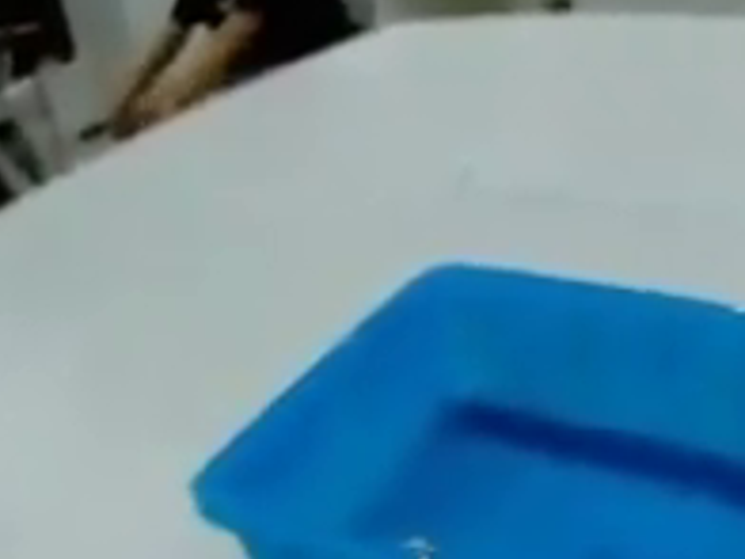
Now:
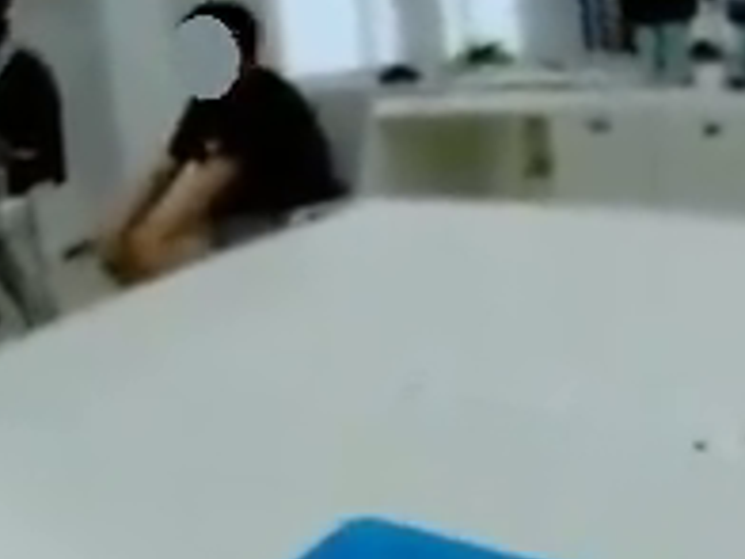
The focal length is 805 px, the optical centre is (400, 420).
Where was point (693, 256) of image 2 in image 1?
[741, 49]
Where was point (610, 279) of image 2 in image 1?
[658, 71]
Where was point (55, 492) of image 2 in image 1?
[85, 320]
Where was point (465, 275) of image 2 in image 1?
[504, 76]
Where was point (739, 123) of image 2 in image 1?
out of view
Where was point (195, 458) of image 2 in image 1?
[237, 265]
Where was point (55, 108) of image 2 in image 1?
out of view
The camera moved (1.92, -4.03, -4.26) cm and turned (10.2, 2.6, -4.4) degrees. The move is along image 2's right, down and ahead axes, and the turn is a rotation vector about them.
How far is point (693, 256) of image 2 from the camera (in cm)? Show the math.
Same point in image 1: (741, 49)
Lens distortion: too large to triangulate
Depth by eye ≈ 78.5 cm
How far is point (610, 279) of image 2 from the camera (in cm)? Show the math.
Same point in image 1: (658, 71)
Lens distortion: too large to triangulate
Depth by eye ≈ 74.1 cm
